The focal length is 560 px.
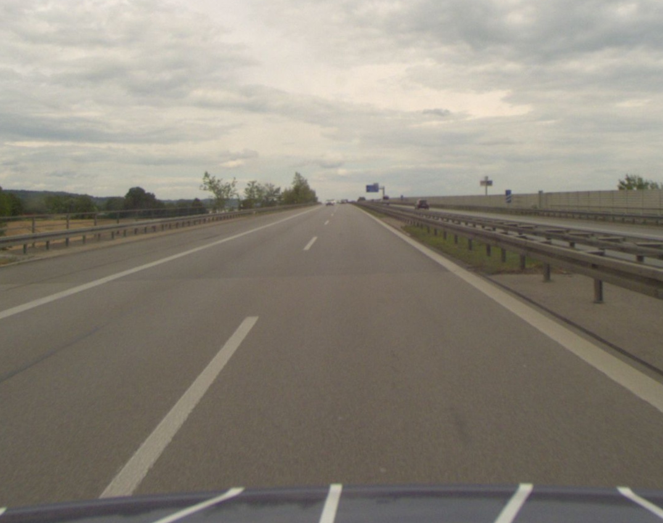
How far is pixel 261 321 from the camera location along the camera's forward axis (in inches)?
307

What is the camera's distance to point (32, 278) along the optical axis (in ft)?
43.4

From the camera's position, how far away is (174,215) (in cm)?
3519

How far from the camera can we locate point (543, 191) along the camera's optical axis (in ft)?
179

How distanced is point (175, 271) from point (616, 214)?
31.9 metres

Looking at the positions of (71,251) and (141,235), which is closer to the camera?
(71,251)

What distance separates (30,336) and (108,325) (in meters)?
0.95

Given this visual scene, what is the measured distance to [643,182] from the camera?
147 ft

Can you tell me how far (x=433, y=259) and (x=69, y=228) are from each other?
48.4ft

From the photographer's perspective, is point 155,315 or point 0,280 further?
point 0,280

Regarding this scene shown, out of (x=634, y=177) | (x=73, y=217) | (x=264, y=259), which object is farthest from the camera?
(x=634, y=177)

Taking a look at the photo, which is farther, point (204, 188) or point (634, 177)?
point (204, 188)

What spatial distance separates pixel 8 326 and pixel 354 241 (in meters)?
14.4

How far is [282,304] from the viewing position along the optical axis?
9.12 meters

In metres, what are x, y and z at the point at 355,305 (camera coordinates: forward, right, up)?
(8.84, 0.37, -0.65)

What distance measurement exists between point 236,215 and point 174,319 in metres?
43.1

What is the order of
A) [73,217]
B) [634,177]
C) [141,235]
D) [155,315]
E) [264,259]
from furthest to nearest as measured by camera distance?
[634,177]
[141,235]
[73,217]
[264,259]
[155,315]

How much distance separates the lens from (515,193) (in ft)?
211

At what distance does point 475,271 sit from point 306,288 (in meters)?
3.78

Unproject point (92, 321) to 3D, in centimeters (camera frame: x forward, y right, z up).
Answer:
(824, -344, -83)

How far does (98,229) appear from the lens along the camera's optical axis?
21592 mm

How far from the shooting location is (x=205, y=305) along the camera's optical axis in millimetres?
9151

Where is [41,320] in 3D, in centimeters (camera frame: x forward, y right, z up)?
(844, -427, -84)
